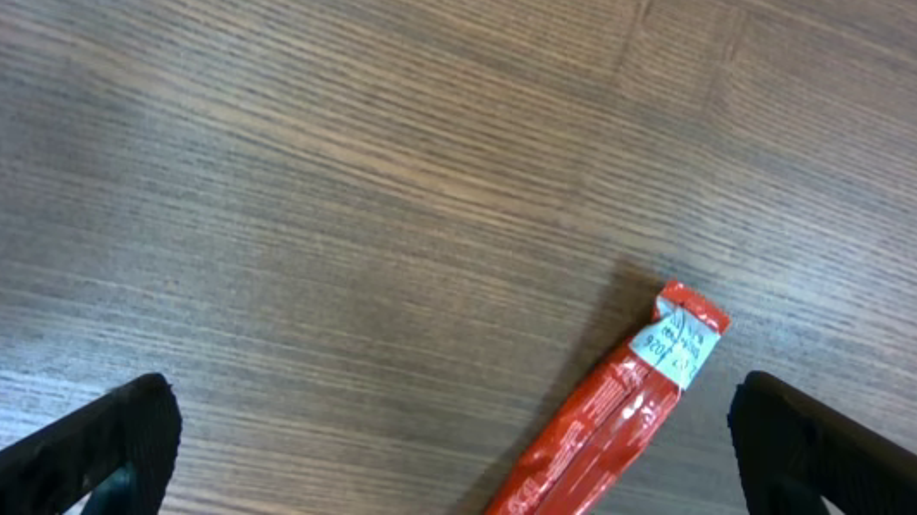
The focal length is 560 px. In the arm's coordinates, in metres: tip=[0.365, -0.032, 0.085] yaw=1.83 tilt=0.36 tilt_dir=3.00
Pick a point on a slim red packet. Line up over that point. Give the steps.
Slim red packet: at (597, 436)
Spot straight below the gripper: (414, 270)
Error right in the image ≈ 0.063 m
Error up in the image ≈ -0.060 m
Image right, in the arm's axes = (cos(yaw), sin(yaw)) = (cos(1.83), sin(1.83)) = (-0.256, 0.967)
Image up, in the arm's axes = (-sin(yaw), cos(yaw)) = (-0.967, -0.256)
Move = error right × image right + error up × image up = 0.063 × (-0.256, 0.967) + (-0.060) × (-0.967, -0.256) = (0.042, 0.076) m
Target = tip + move = (0.365, -0.032) + (0.042, 0.076) = (0.407, 0.044) m
Length of the move = √(0.042² + 0.076²) = 0.087 m
Lined up already (within 0.02 m)? 0.087 ≥ 0.02, so no
